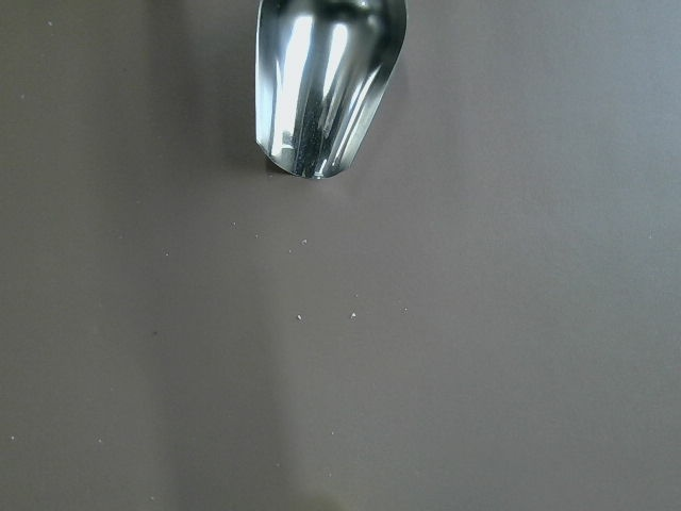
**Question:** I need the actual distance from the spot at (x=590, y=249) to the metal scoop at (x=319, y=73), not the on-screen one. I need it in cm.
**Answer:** My estimate is 22.8 centimeters.

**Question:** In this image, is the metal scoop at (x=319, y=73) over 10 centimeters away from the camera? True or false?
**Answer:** True.

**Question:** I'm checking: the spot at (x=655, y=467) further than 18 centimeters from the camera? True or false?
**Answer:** True.

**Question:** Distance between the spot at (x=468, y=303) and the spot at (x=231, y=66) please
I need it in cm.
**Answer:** 24.3 centimeters or so.

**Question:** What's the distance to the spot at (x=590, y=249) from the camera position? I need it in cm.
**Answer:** It's roughly 35.5 centimeters from the lens.

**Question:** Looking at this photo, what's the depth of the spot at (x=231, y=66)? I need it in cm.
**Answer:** The depth is 35.7 centimeters.

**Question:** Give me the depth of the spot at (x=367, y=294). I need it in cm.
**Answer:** The spot at (x=367, y=294) sits about 35.7 centimeters away.

